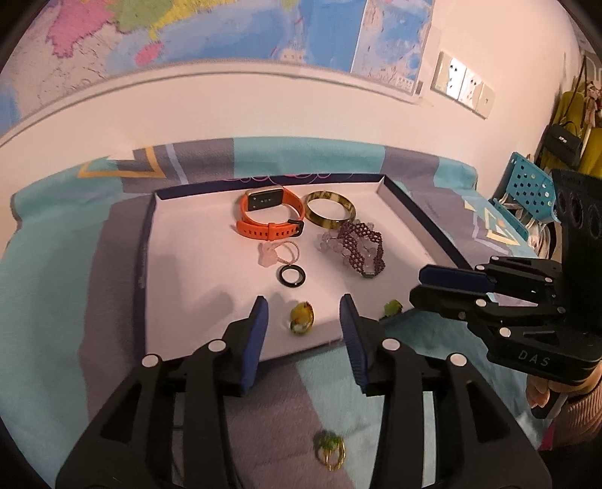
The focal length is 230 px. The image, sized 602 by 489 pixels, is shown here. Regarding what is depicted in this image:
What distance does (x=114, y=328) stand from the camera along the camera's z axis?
0.124 metres

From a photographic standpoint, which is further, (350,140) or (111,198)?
(350,140)

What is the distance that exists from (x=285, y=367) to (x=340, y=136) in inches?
13.20

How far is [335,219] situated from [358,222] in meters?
0.031

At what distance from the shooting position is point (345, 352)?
154 mm

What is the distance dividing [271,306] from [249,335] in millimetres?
86

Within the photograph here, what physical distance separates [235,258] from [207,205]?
0.261ft

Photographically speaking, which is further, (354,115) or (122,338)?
(354,115)

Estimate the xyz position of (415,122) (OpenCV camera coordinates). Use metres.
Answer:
(0.217, -0.231, 0.361)

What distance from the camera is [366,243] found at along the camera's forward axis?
0.737 feet

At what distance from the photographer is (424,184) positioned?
16.49 inches

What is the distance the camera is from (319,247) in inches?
8.76

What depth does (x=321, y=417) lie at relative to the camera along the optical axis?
11.7cm

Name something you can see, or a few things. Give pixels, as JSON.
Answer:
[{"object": "yellow ring", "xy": [301, 318]}, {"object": "orange watch band", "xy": [269, 216]}, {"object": "pink ring", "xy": [278, 254]}, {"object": "pale green ring", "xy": [392, 307]}, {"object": "purple beaded bracelet", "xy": [359, 250]}, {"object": "black ring", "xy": [292, 277]}]

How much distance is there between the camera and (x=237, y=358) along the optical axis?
0.239ft

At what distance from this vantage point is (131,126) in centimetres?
21.5

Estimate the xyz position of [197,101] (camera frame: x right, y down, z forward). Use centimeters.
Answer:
(-13.5, -18.2, 23.4)

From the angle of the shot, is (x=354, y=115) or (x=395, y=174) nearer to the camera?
(x=354, y=115)
